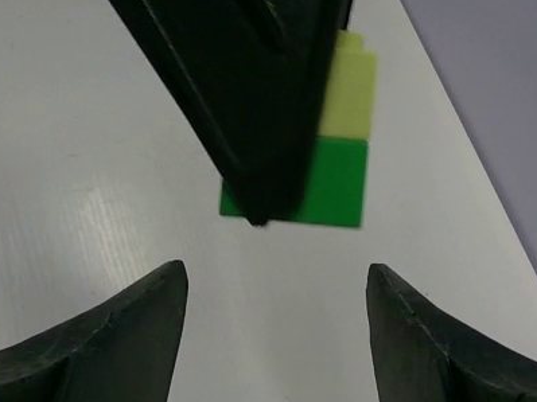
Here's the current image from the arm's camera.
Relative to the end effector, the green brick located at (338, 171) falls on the right.
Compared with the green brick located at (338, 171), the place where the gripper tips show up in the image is lower.
